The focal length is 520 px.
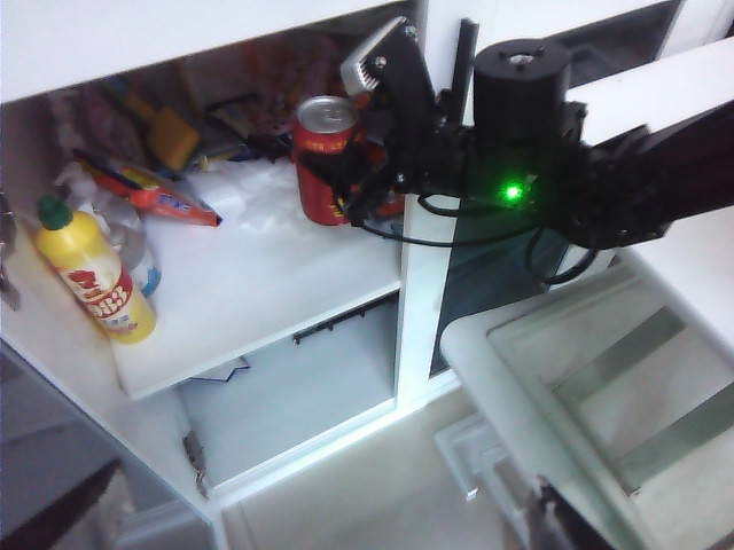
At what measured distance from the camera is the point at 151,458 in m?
0.652

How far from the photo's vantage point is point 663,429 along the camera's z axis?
70.7cm

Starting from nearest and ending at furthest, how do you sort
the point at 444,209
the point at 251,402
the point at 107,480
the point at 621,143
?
the point at 107,480 → the point at 621,143 → the point at 444,209 → the point at 251,402

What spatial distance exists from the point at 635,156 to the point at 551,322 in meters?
0.586

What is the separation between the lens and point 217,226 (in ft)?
2.582

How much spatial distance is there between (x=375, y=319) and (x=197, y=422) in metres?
0.429

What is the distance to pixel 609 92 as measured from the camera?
1.737ft

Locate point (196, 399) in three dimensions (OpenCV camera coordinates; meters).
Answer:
(-0.364, 0.249, 1.057)

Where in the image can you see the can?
[312, 194]

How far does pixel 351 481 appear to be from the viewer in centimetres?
105.9

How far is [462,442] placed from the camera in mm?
1116

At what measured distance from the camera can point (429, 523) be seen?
40.00 inches

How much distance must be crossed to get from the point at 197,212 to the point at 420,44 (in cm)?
45.7

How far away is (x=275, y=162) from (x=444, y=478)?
708 mm

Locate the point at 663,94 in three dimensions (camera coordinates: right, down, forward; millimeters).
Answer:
(291, -185, 530)

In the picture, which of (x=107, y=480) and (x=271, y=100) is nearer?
(x=107, y=480)

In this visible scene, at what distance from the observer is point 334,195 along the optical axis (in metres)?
0.416

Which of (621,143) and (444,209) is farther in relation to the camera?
(444,209)
